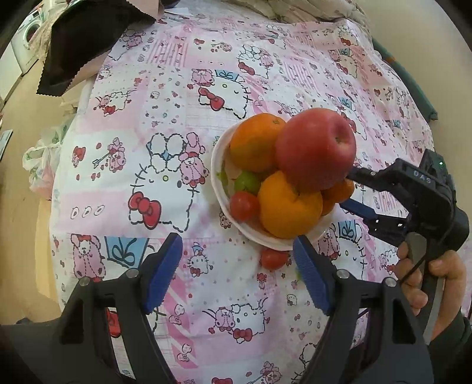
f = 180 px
Prompt: I'm wondering whether the red tomato @ (x=243, y=205) is less wide than 7 centimeters.
Response: Yes.

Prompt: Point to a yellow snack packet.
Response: I can't tell, because I don't see any yellow snack packet.

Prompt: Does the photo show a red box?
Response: No.

Prompt: Find a large orange. Give the pixel, then the depth in centimetres.
Response: (x=255, y=142), 20 centimeters

Prompt: Does this frame include the white bowl?
Response: Yes.

